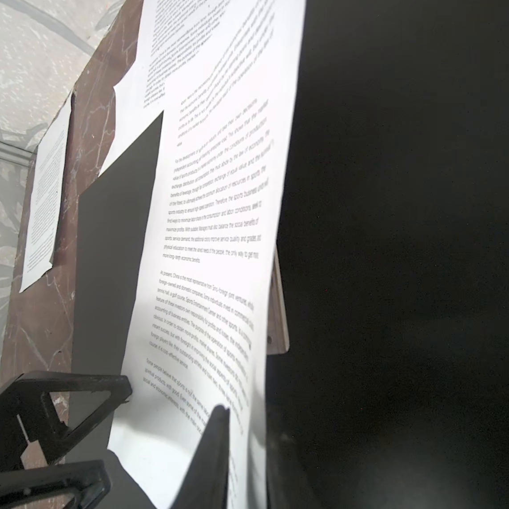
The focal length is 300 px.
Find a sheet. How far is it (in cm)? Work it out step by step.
Pixel: (43, 214)
Edges: (36, 280), (55, 118)
Apparent span = √((55 − 36)² + (280 − 118)²) = 163 px
Actual span ≈ 29.5 cm
Depth = focal length × actual span ÷ apparent span = 300 × 29.5 ÷ 163 = 54.3 cm
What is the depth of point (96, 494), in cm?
14.5
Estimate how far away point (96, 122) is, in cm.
41.3
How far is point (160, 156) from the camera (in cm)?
26.4
